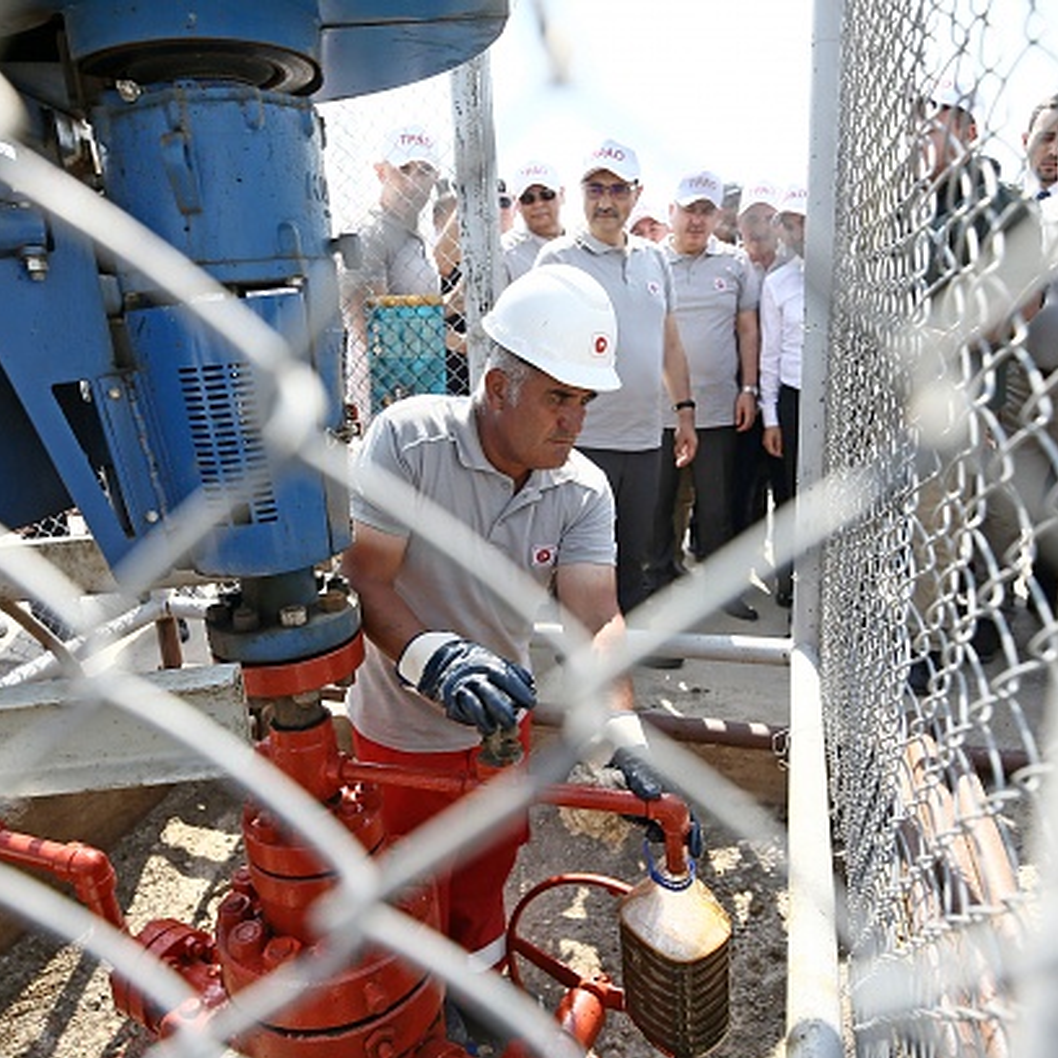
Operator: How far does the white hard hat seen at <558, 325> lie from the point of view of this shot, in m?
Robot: 1.94
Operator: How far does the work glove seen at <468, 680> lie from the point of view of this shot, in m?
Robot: 1.64
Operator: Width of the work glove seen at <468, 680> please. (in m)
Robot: 0.11
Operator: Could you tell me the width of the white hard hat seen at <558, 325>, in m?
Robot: 0.25
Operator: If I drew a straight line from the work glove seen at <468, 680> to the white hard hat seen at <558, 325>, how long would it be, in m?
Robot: 0.67
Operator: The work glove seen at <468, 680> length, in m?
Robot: 0.21
